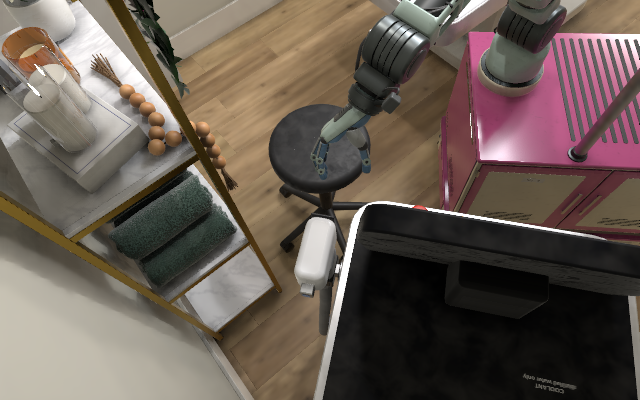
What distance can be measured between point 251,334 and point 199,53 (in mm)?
1564

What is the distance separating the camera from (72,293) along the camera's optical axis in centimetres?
73.9

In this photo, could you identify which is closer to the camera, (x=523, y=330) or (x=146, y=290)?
(x=523, y=330)

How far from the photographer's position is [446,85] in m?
2.135

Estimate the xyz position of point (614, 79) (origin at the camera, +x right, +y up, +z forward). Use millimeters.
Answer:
(903, 370, 1309)

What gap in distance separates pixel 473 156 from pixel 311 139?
49.7 cm

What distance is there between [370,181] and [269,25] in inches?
45.76

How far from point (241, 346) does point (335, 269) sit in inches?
38.60

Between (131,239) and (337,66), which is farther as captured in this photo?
(337,66)

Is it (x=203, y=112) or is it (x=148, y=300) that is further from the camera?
(x=203, y=112)

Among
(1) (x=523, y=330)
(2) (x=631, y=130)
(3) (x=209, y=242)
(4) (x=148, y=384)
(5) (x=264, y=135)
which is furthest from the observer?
(5) (x=264, y=135)

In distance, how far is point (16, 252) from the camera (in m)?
0.651

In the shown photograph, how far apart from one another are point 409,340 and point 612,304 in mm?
324

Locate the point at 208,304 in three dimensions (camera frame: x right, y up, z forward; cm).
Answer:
(-41.3, -38.7, 158.1)

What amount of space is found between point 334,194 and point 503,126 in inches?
29.20

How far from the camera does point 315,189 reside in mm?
1295

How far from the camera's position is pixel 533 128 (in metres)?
1.249

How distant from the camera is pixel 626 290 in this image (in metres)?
0.570

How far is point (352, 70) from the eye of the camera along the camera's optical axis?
2225 mm

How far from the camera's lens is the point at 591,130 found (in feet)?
3.598

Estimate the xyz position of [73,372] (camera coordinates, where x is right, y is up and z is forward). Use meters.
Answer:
(-0.324, -0.226, 0.560)

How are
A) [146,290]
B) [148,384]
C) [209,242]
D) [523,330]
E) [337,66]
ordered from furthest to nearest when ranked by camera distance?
[337,66] > [209,242] > [146,290] > [148,384] > [523,330]

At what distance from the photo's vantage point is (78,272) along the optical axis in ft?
2.748
